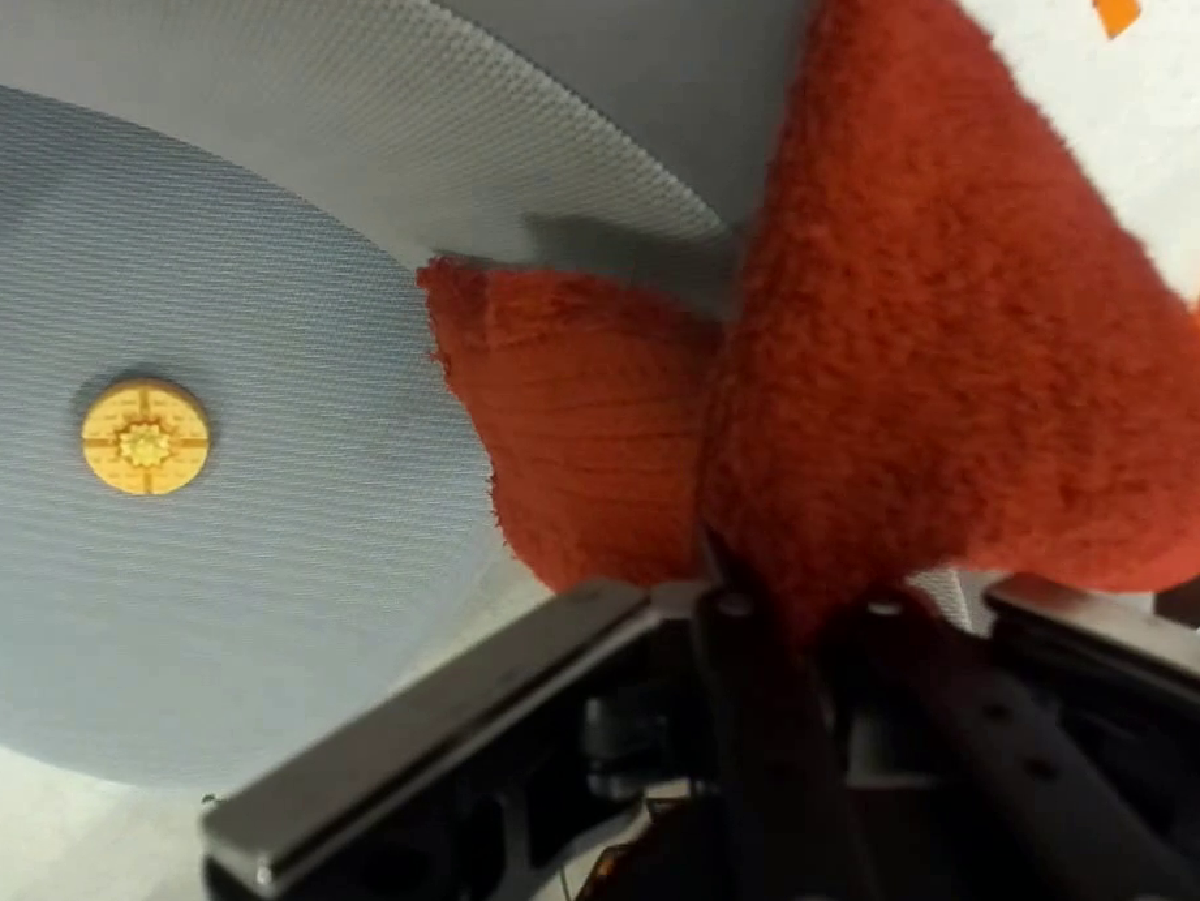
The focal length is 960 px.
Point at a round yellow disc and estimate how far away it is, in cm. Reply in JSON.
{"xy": [146, 438], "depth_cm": 60.9}
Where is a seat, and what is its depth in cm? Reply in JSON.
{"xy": [154, 626], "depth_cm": 68.0}
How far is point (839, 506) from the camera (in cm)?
14.1
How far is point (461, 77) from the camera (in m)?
0.18
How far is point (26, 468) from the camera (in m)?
0.61
